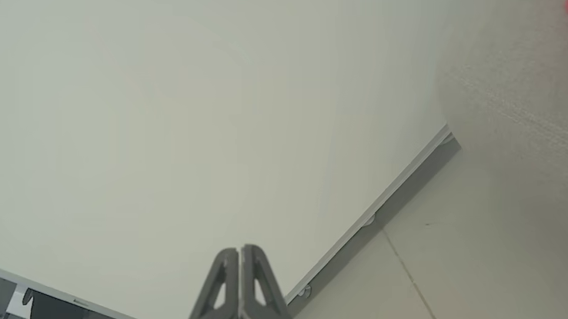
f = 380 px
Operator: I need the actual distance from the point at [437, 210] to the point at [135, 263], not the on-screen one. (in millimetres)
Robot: around 634 mm
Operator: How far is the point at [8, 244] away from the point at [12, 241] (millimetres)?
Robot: around 13 mm
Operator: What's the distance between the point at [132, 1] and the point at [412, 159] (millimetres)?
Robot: around 572 mm
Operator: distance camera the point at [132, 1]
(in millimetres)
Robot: around 590 mm
